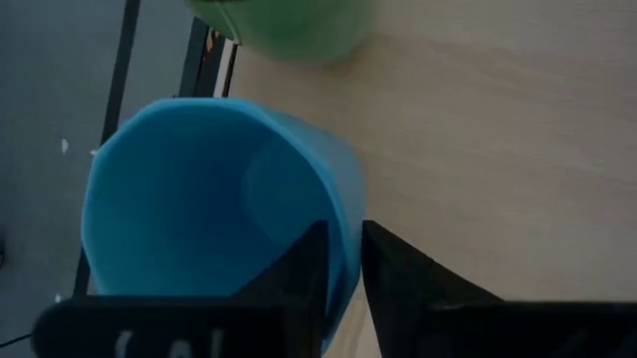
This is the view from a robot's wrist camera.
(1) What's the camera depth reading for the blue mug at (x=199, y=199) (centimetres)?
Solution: 14.0
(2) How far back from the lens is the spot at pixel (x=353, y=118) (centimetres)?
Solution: 19.7
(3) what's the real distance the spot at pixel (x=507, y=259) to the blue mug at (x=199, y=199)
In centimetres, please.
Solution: 16.6
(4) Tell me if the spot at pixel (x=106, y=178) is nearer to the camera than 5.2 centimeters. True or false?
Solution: False.
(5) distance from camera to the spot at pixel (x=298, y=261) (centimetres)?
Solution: 7.4
